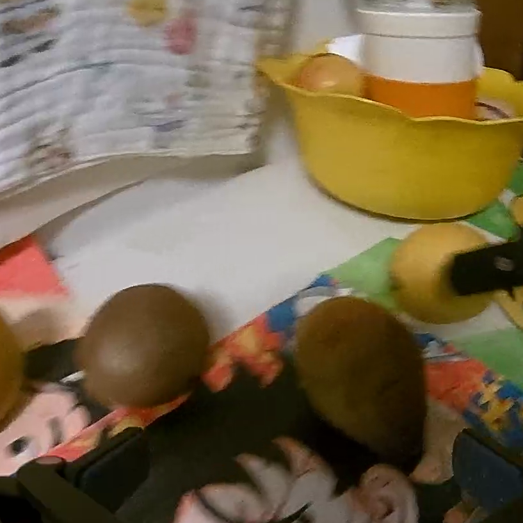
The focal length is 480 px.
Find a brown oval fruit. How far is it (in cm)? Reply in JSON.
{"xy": [142, 351], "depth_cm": 19.6}
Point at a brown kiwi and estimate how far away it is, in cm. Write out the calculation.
Position in the image: (359, 363)
Edges: (297, 327), (426, 412)
Span in pixels = √((426 − 297)² + (412 − 327)²) = 154 px
True span ≈ 6.3 cm
Distance = focal length × true span ÷ span in pixels = 480 × 6.3 ÷ 154 = 19.6 cm
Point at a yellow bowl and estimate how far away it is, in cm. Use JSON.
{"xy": [380, 160], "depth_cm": 28.0}
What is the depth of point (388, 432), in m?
0.182
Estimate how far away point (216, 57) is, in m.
0.280
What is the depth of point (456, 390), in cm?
22.0
